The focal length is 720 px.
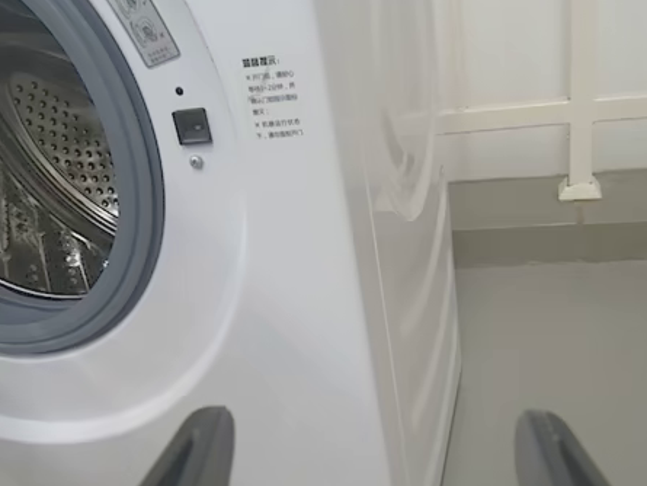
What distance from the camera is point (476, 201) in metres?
1.391

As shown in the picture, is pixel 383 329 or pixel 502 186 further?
pixel 502 186

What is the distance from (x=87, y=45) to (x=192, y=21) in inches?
2.90

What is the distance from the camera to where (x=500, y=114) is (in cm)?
131.5

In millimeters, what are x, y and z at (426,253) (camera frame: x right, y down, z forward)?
(102, 11, 722)

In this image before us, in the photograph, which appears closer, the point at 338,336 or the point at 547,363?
the point at 338,336

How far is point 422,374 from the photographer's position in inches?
26.08

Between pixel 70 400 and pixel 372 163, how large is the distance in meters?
0.326

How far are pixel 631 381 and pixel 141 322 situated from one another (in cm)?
65.2

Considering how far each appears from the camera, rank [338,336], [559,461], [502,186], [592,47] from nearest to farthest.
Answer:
[559,461], [338,336], [592,47], [502,186]

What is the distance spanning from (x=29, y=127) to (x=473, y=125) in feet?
2.496

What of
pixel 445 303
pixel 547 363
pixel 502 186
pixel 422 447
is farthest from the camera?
pixel 502 186

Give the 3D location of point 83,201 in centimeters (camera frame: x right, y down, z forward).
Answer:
(-29.8, -4.9, 91.9)

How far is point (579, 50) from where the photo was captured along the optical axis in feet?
4.052

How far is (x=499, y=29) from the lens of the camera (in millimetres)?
1300

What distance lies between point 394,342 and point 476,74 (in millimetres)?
905

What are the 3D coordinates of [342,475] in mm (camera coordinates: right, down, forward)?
(13, 179, 537)

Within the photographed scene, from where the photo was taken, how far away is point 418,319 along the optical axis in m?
0.657

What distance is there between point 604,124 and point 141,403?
1.131 meters

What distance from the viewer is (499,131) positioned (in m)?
1.400

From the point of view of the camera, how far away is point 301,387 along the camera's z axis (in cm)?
51.2

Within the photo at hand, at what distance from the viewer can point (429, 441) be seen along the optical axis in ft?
2.302

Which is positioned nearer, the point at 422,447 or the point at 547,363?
the point at 422,447
